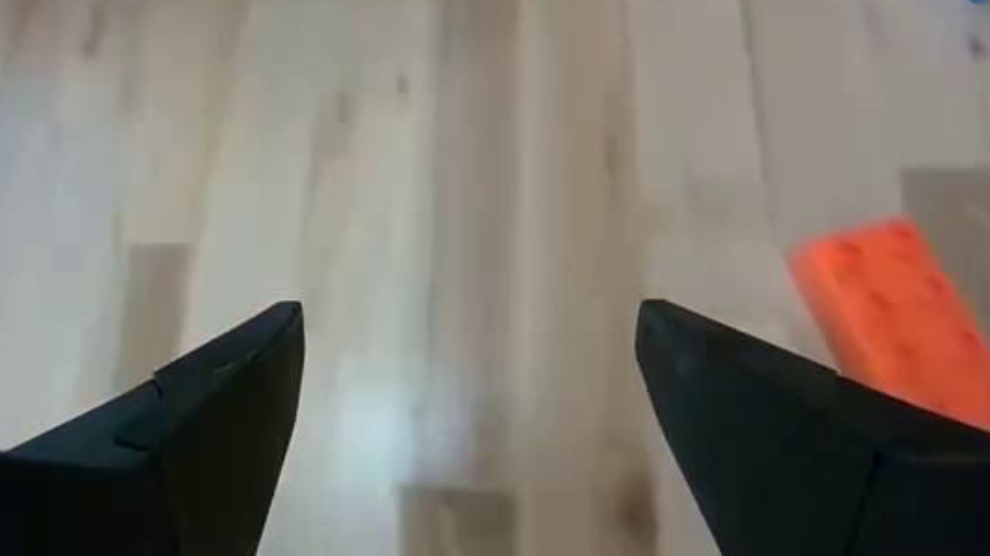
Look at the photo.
How far back from the lens is the orange block at pixel (x=895, y=305) in cm? 18.0 cm
